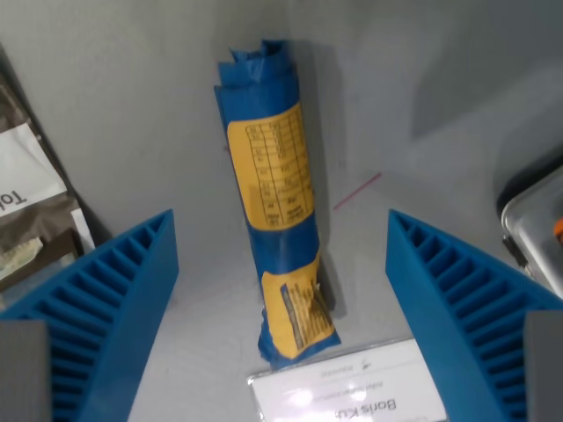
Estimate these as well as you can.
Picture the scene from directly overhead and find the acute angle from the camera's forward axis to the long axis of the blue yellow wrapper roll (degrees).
around 9 degrees
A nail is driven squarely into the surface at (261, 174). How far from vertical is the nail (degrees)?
around 22 degrees
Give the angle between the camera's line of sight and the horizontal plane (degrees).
around 68 degrees
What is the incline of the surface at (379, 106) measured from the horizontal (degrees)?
around 0 degrees
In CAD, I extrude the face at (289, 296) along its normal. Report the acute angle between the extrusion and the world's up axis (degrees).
around 3 degrees
